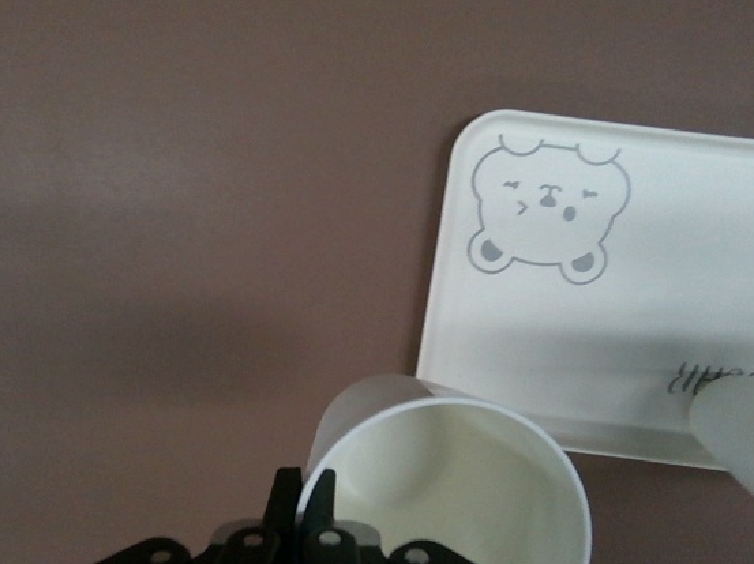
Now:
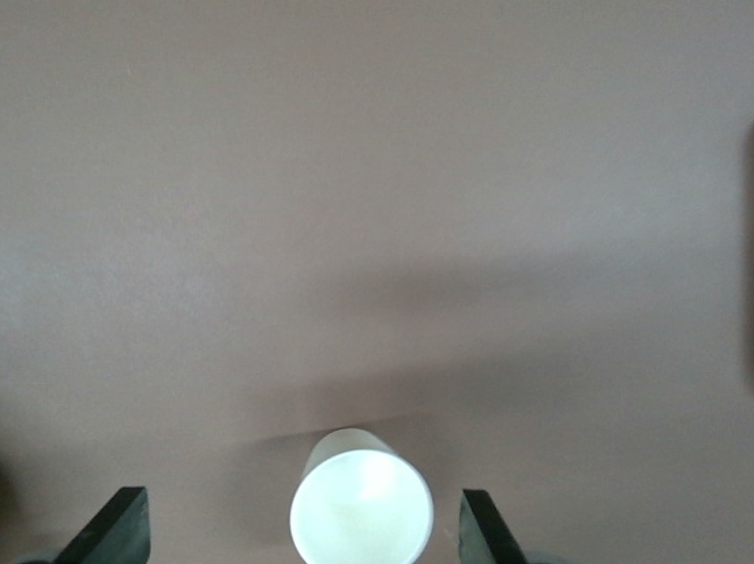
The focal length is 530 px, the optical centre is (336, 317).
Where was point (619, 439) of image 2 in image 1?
[262, 424]
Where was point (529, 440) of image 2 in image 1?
[173, 407]
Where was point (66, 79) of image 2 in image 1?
out of view
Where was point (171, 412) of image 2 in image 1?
out of view
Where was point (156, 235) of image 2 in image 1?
out of view
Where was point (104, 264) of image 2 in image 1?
out of view
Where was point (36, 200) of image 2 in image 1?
out of view
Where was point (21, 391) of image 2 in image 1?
out of view
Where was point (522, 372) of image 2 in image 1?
[172, 342]
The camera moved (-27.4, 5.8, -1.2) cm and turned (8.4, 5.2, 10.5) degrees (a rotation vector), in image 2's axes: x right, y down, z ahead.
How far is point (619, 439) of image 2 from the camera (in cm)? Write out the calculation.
Match in image 1: (262, 424)
Lens distortion: small
Without the rotation = (262, 424) rotated by (-8.4, -5.2, -10.5) degrees = (238, 527)
Disparity in x = 238 − 619 = -381 px
Pixels from centre = 238 − 336 = -98 px
Depth = (focal length × move right − pixels from centre × move ahead) / disparity = (530 × (-27.4) − (-98) × (-1.2)) / (-381) = (-14522 − 117.6) / (-381) = -14639.6 / (-381) = 38.4 cm
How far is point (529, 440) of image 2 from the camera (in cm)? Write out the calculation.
Match in image 1: (173, 407)
Lens distortion: small
Without the rotation = (173, 407) rotated by (-8.4, -5.2, -10.5) degrees = (139, 529)
Disparity in x = 139 − 529 = -390 px
Pixels from centre = 139 − 336 = -197 px
Depth = (focal length × move right − pixels from centre × move ahead) / disparity = (530 × (-27.4) − (-197) × (-1.2)) / (-390) = (-14522 − 236.4) / (-390) = -14758.4 / (-390) = 37.8 cm
